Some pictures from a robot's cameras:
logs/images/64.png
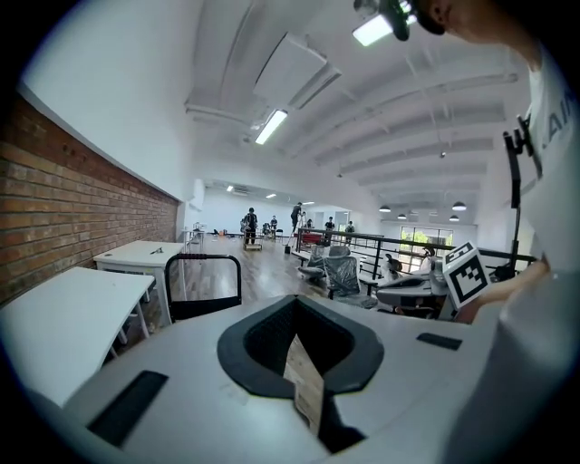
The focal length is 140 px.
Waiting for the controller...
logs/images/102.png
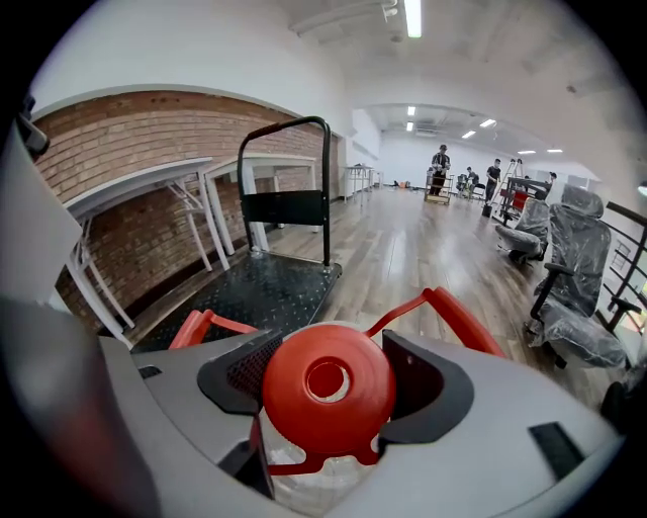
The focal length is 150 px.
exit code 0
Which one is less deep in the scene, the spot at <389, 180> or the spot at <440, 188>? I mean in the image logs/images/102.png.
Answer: The spot at <440, 188>.
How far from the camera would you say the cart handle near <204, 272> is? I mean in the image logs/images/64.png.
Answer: 2.37 meters.
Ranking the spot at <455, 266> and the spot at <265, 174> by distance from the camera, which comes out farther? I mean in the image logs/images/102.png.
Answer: The spot at <265, 174>.
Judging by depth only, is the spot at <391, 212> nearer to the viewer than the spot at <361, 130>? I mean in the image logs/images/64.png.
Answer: No.
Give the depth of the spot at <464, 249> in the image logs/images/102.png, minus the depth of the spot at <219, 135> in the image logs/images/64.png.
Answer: -1.77 meters.
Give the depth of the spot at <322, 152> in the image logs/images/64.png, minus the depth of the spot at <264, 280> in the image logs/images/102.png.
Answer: 3.57 meters.
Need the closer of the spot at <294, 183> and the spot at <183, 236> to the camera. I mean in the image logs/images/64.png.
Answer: The spot at <183, 236>.
